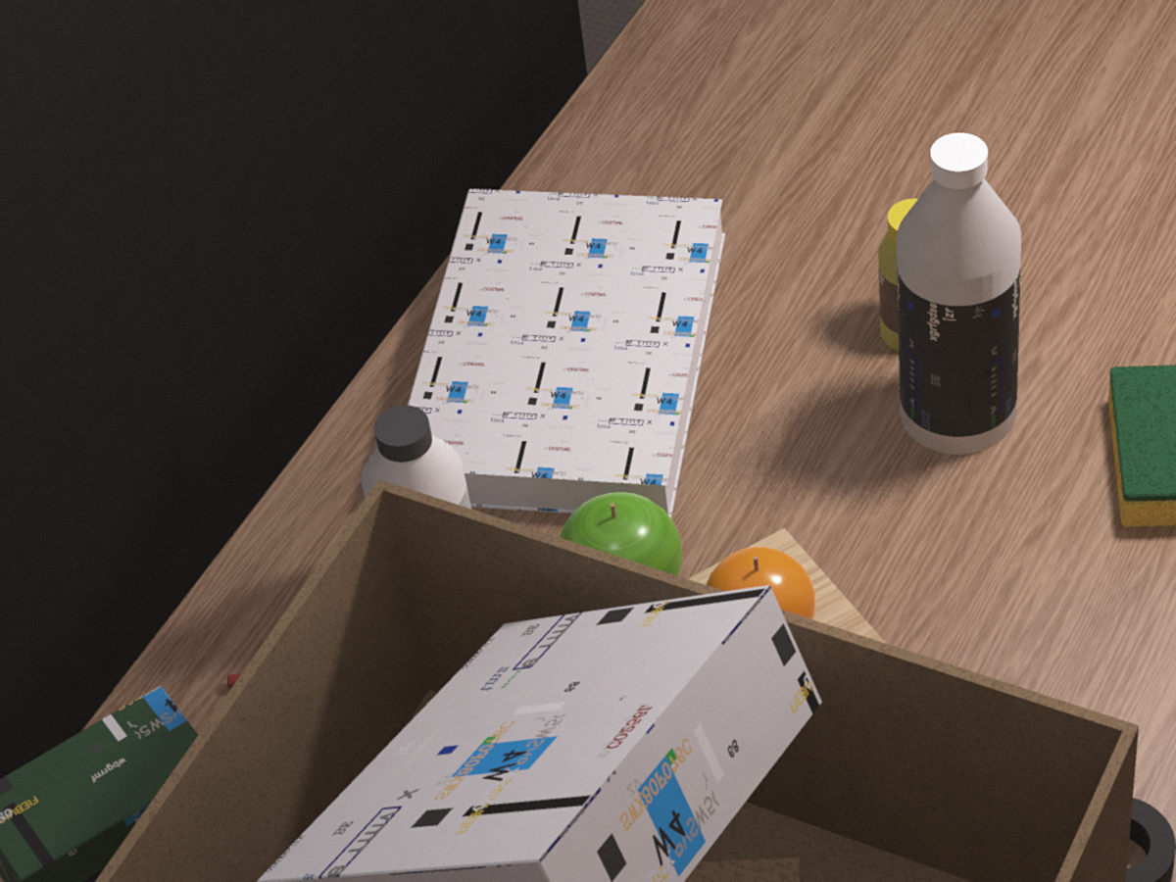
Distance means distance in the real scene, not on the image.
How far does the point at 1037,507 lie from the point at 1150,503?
66 millimetres

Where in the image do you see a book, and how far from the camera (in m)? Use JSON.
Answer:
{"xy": [570, 344], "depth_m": 1.634}

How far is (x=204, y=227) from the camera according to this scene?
1.946m

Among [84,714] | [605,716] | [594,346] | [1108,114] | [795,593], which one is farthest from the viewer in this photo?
[84,714]

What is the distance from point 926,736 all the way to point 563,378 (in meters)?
0.395

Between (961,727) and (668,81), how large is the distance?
670 mm

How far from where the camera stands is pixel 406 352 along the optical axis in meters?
1.686

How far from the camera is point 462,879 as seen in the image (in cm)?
112.8

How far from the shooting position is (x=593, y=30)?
309.9 cm

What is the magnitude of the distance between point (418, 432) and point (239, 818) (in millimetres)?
241

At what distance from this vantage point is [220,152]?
1.936 metres

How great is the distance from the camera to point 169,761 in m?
1.399

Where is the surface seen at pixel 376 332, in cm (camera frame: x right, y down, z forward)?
(-17.2, -8.8, 222.7)

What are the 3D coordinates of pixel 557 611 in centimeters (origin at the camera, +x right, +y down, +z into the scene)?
(-1.6, 8.6, 138.4)

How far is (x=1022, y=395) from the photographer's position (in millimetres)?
1611

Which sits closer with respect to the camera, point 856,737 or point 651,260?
point 856,737

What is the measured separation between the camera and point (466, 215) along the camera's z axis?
67.70 inches

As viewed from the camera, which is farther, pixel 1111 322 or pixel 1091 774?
pixel 1111 322
